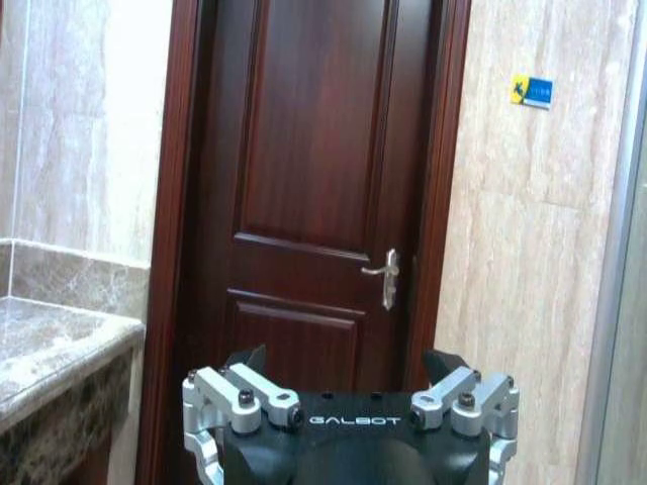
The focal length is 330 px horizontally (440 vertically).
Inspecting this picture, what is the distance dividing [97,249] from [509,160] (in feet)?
3.91

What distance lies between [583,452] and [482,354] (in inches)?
14.73

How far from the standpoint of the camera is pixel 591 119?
983mm

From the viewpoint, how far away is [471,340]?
96.6cm

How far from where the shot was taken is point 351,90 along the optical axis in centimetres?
103.6

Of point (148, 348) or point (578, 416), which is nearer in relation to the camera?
point (148, 348)

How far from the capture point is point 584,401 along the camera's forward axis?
3.238ft

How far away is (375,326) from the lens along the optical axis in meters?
1.04

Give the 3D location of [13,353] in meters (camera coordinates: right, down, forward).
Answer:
(-0.613, 0.158, 0.629)

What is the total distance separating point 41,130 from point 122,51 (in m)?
0.27

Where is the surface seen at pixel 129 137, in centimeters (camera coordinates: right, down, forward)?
(-55.8, -22.3, 90.6)

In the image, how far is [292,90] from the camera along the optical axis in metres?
1.03

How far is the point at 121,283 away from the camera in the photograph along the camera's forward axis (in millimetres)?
893

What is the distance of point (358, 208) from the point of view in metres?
1.04

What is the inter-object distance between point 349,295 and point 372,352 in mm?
156

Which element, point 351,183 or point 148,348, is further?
point 351,183

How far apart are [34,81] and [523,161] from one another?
1.39 m

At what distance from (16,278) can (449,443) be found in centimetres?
116.6

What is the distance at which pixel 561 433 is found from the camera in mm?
984

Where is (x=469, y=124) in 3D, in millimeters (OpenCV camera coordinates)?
(408, -264, 962)
